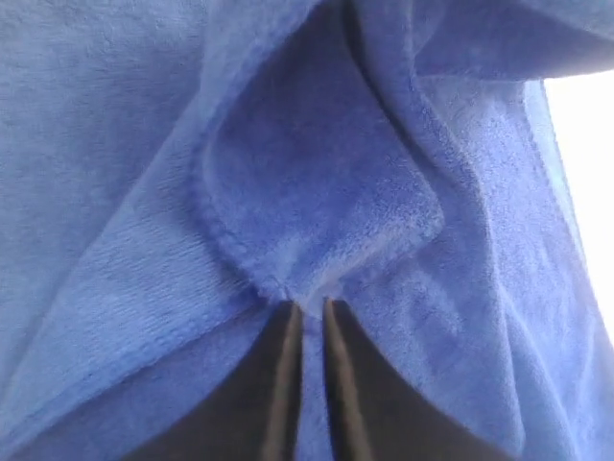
**To line the hand up with the blue towel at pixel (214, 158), how far left or right, and how far up or down in cm?**
Shift it 3.1 cm left and 3.3 cm up.

**Along the viewing direction, how far away is the blue towel in cm?**
It's about 15.5 cm away.

